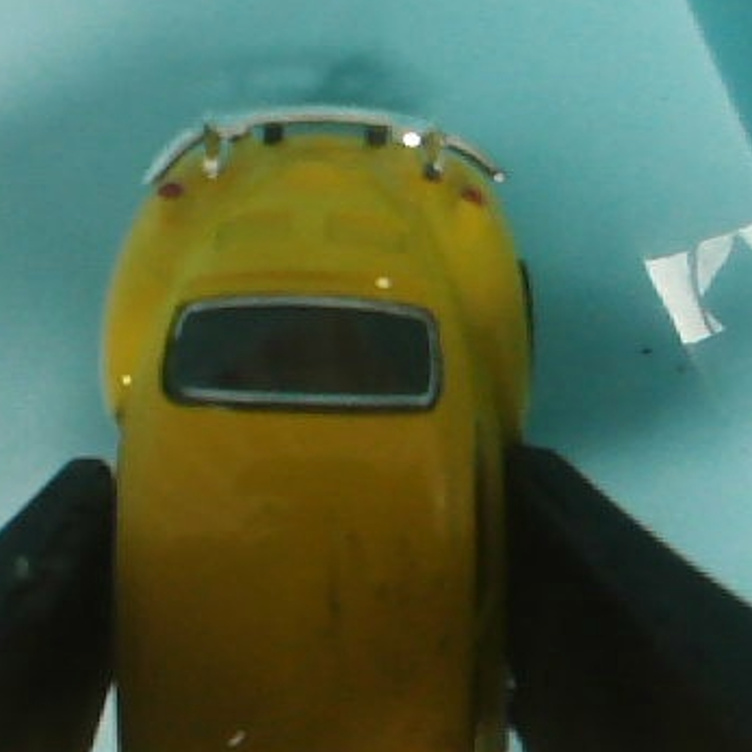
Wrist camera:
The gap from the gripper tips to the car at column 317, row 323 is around 31 millimetres.
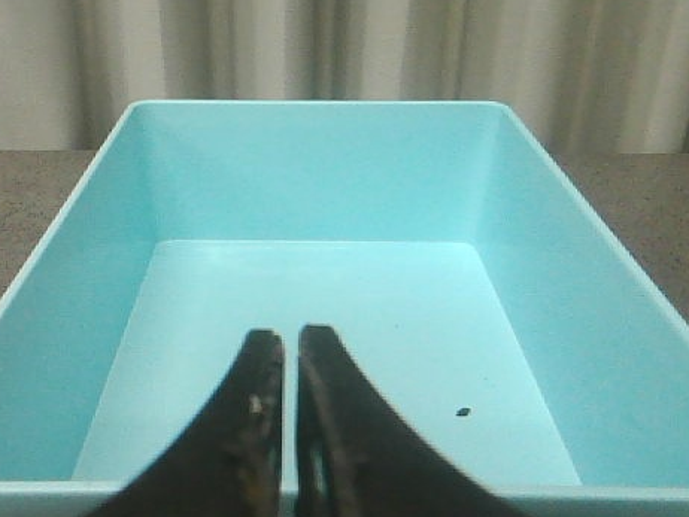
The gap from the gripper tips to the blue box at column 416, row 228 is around 387 millimetres.
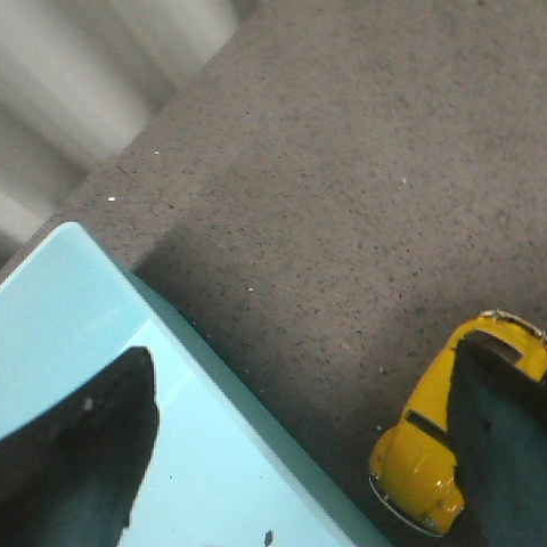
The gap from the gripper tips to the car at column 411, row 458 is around 144 millimetres.
